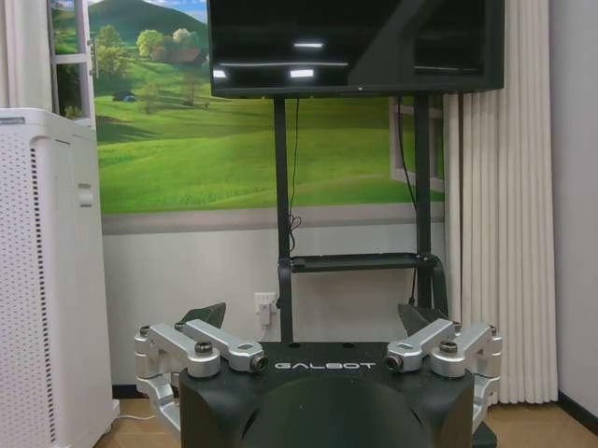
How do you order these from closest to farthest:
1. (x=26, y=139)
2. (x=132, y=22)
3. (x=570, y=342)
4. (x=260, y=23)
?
1. (x=26, y=139)
2. (x=260, y=23)
3. (x=570, y=342)
4. (x=132, y=22)

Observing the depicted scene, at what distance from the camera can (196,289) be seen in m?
1.500

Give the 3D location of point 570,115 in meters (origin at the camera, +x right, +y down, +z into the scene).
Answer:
(0.949, -0.386, 1.244)

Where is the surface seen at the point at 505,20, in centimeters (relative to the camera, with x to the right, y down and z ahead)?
(68.6, -67.5, 117.8)

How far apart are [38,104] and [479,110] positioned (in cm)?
159.0

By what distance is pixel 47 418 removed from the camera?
0.990 m

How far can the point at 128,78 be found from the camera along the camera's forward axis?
56.71 inches

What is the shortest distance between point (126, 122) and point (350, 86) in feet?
2.930

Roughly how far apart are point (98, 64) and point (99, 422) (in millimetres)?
1315

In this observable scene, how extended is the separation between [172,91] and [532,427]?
1805 millimetres

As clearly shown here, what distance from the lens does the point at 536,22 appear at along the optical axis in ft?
4.160

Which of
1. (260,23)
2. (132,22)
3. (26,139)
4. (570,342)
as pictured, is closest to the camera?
(26,139)

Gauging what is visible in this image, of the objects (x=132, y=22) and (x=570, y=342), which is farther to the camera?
(x=132, y=22)

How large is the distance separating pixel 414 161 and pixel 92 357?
133.9 centimetres

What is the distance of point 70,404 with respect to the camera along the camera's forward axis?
1.032 metres

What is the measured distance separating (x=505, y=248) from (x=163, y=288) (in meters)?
1.332

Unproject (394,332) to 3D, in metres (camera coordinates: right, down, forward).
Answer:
(0.413, 0.434, 1.499)

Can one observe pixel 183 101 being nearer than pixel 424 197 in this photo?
No

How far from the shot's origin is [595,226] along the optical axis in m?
1.171

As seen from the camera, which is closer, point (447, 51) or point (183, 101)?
point (447, 51)

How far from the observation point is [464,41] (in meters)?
1.186

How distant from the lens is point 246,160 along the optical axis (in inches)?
57.34

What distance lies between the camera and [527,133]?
1.287 metres
